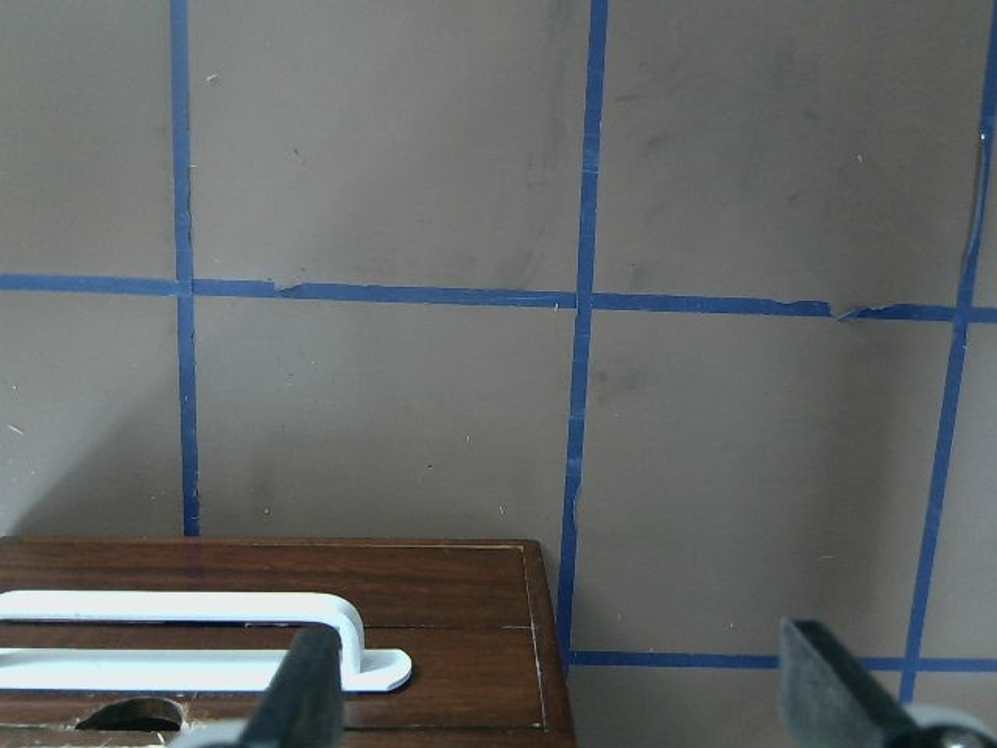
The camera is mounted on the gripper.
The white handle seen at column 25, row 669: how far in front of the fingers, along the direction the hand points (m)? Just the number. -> 0.13
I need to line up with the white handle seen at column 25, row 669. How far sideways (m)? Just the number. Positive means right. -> -0.21
